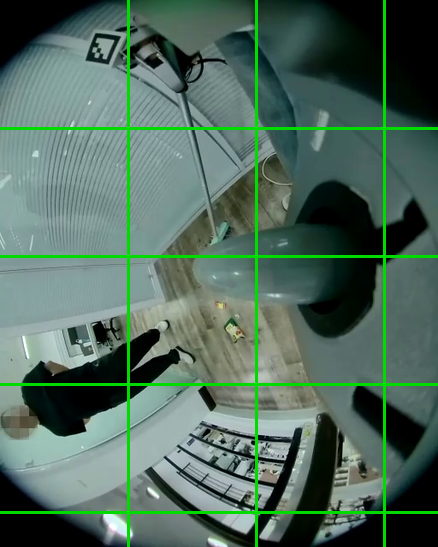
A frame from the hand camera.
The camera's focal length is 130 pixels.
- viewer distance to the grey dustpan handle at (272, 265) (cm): 6.8
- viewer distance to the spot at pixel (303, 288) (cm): 6.5
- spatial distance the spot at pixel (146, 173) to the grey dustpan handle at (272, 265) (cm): 74.8
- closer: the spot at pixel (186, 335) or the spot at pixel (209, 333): spot at pixel (209, 333)
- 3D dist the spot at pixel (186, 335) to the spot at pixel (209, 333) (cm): 30.5
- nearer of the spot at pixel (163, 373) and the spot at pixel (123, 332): spot at pixel (163, 373)
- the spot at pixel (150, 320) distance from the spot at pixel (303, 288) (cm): 181.4
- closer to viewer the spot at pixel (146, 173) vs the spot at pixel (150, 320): spot at pixel (146, 173)
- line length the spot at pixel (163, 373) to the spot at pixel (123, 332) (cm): 181.2
